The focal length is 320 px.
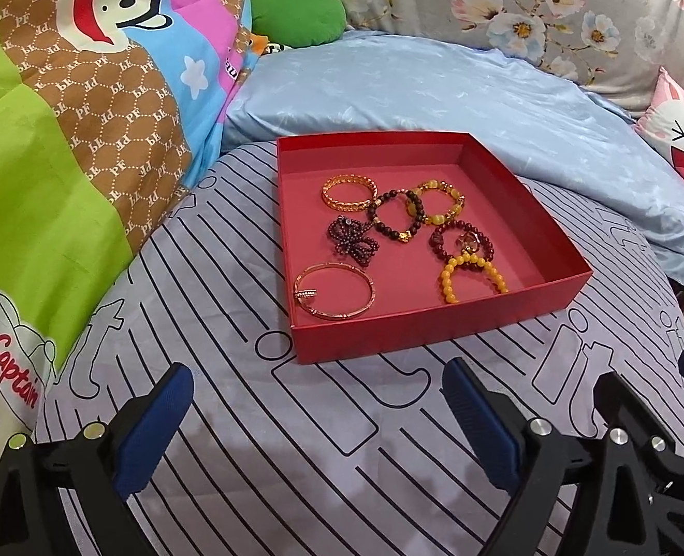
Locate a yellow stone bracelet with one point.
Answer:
[442, 203]

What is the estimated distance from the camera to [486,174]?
0.33 metres

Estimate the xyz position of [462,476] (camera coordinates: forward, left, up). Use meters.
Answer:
(0.160, -0.077, -0.122)

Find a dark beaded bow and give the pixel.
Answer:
[352,240]

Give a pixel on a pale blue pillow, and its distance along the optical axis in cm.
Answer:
[495,105], 48.6 cm

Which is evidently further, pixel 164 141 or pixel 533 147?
pixel 533 147

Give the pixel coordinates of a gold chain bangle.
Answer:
(348, 190)

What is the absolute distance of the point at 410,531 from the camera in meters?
0.14

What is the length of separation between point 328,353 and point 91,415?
0.601 ft

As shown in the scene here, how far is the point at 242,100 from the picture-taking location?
42.7 centimetres

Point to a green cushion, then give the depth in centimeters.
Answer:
[296,11], 68.8 centimeters

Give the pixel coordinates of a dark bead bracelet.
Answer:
[393, 216]

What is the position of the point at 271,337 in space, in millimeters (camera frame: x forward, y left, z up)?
(219, 49, -42)

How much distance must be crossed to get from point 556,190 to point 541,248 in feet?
0.59

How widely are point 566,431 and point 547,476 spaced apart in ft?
0.60

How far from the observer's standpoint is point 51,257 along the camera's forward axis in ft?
0.62

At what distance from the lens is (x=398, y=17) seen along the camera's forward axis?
807mm

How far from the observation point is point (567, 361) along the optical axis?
207 millimetres

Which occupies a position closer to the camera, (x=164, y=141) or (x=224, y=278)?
(x=224, y=278)

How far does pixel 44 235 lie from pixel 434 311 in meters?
0.32

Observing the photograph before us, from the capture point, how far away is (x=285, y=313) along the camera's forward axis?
0.764 ft

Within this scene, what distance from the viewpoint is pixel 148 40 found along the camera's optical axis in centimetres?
24.6
